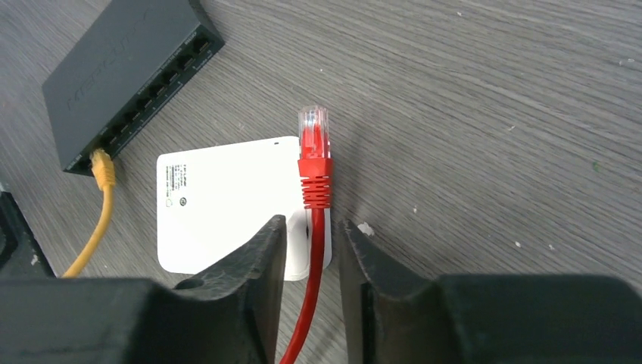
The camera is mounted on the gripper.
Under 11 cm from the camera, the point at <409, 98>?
no
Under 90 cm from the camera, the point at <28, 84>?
yes
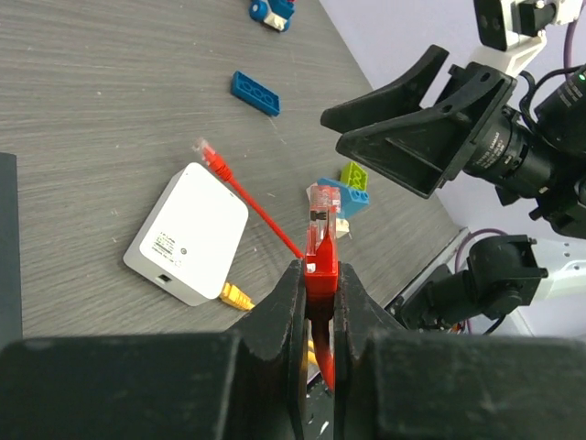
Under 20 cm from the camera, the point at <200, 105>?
no
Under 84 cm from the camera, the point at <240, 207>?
yes
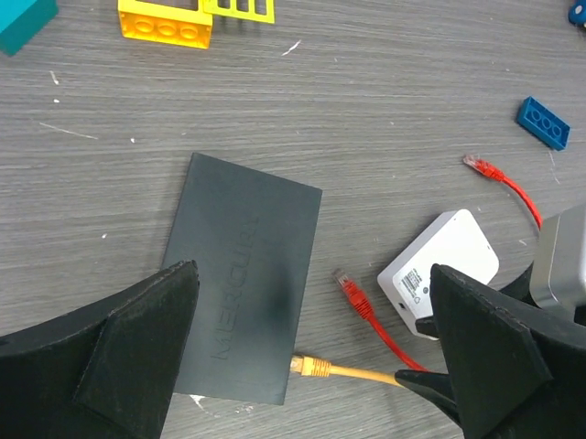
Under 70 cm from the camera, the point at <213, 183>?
yes
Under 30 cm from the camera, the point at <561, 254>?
yes
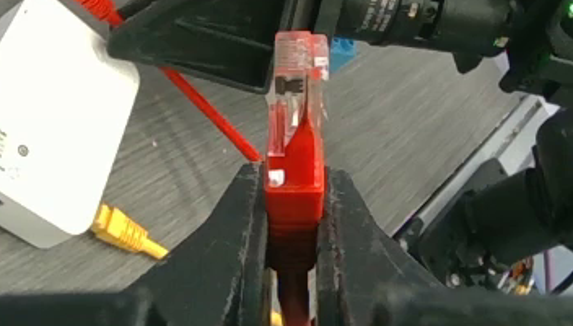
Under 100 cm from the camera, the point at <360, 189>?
yes
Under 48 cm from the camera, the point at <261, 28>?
yes
